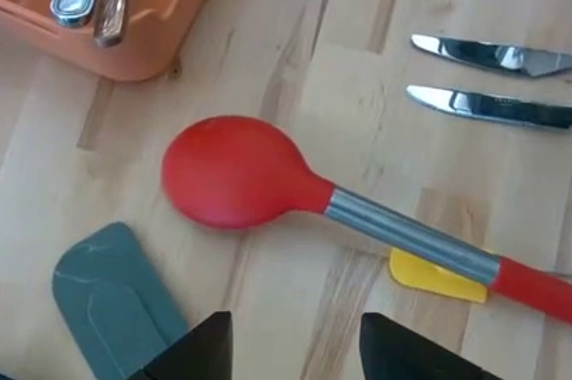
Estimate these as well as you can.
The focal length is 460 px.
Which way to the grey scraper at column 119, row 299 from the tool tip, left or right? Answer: Left.
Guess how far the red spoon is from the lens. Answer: About 0.251 m.
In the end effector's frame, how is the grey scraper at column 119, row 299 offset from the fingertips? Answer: 0.093 m to the left; 0.064 m down; 0.150 m forward.
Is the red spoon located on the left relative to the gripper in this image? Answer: Yes.
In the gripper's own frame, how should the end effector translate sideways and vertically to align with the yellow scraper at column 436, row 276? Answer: 0.096 m to the right; 0.050 m down.
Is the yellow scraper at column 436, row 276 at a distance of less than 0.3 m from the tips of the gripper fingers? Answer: Yes.
